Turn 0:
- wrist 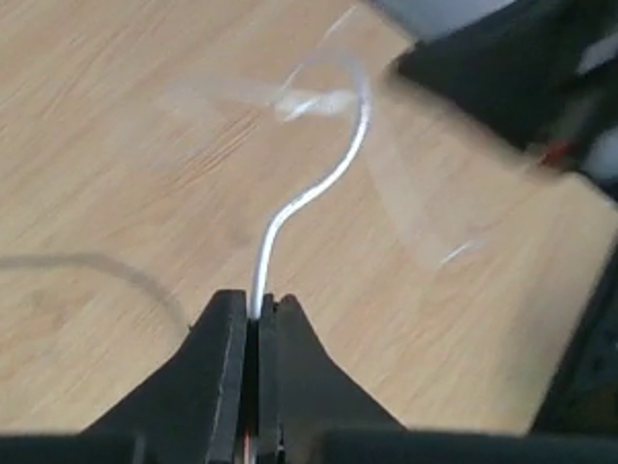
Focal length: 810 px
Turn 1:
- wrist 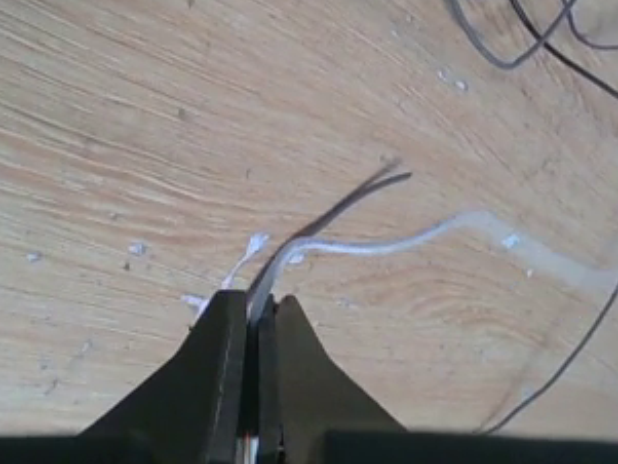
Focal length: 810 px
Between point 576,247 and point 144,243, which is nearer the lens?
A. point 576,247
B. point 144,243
B
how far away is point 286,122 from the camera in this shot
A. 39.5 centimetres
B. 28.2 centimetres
B
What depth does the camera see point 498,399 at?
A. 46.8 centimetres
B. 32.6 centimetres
A
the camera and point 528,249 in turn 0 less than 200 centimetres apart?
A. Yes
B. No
A
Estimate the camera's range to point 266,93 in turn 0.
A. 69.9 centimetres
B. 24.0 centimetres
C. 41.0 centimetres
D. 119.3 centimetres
A
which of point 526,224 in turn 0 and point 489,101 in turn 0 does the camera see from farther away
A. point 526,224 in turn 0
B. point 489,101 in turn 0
A
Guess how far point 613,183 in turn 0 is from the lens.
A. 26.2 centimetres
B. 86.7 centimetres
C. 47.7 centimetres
B
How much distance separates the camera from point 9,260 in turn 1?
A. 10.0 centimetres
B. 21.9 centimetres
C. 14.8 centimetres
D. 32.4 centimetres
B
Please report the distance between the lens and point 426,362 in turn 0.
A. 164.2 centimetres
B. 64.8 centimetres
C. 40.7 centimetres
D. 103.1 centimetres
B
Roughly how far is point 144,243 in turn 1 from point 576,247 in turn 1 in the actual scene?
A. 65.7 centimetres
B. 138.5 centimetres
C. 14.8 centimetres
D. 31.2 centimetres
D
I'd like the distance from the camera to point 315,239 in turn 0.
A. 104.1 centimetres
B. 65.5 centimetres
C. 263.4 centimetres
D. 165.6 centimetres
B
